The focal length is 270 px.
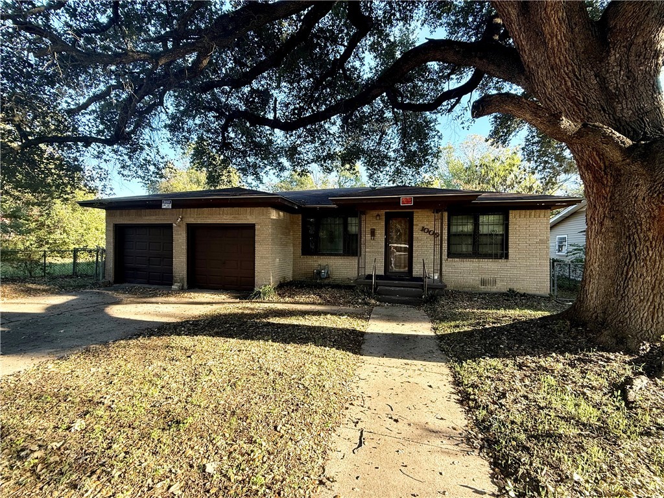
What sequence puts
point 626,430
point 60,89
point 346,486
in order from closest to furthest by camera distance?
point 346,486
point 626,430
point 60,89

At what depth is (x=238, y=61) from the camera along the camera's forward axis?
7801 millimetres

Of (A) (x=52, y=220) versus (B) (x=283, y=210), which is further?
(A) (x=52, y=220)

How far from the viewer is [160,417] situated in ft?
8.16

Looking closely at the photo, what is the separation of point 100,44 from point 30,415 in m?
6.99

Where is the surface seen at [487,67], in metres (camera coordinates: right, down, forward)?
(3.36, -3.93, 5.87)

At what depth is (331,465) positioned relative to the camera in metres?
2.02

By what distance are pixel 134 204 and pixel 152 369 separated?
8632 millimetres

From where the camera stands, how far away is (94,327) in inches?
211

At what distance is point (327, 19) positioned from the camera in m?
7.78

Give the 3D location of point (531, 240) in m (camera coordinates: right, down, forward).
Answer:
(6.51, -0.29, 8.84)

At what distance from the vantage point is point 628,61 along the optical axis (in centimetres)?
420

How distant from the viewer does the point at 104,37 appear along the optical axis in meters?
5.92

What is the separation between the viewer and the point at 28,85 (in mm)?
6094

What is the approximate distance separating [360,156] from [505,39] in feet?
17.1

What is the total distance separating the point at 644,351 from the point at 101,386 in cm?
683

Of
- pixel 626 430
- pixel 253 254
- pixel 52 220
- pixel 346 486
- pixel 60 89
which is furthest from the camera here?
pixel 52 220

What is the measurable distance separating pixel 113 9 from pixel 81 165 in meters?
5.50

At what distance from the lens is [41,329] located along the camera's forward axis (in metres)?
5.19

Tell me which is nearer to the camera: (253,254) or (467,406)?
(467,406)

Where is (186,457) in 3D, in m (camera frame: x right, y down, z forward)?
(-1.09, 1.55, 2.02)

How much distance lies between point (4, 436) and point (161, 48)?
7901mm

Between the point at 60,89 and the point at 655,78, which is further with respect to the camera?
the point at 60,89
